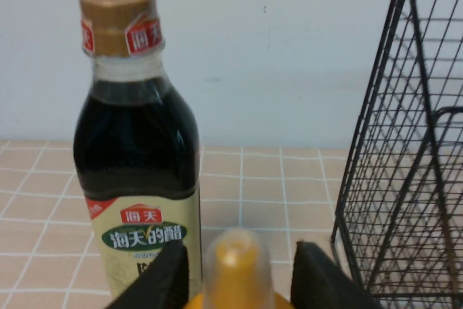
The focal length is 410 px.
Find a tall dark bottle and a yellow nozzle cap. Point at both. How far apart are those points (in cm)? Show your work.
Tall dark bottle: pixel (135, 137), depth ≈ 19.0 cm
Yellow nozzle cap: pixel (238, 290), depth ≈ 8.5 cm
Gap in the image plane ≈ 6.1 cm
Depth gap = 19.0 - 8.5 = 10.5 cm
Straight-line distance = sqrt(gap in the image plane^2 + depth gap^2) = sqrt(6.1^2 + 10.5^2) = 12.1 cm
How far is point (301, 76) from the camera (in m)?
0.465
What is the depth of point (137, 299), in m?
0.084
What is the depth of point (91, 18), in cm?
15.5
